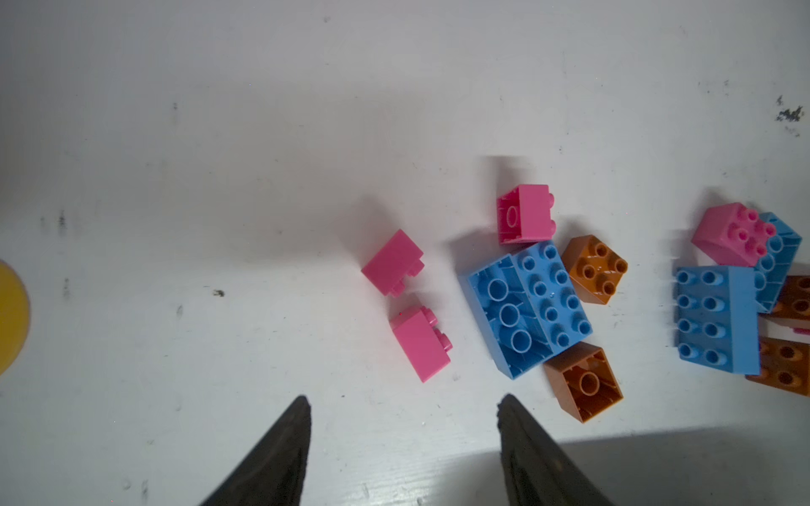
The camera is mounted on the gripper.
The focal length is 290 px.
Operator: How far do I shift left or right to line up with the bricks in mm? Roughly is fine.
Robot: 78 to the right
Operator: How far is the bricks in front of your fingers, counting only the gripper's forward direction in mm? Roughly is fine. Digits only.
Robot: 82
